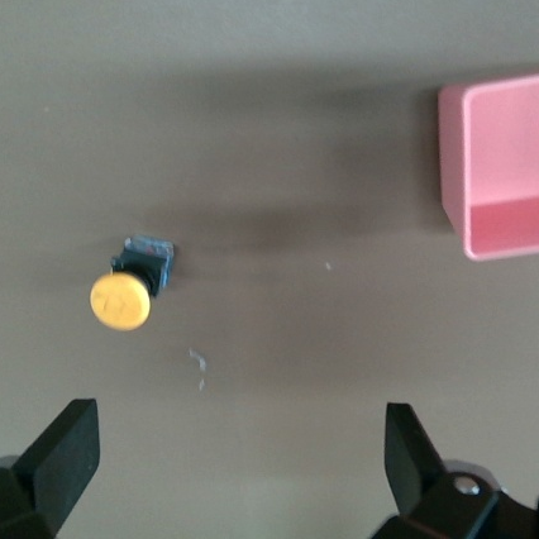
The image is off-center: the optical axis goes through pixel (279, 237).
vector from the fingertips to the yellow button, camera axes (x right, y up, z forward), in centimeters?
(-9.1, 2.3, 14.9)
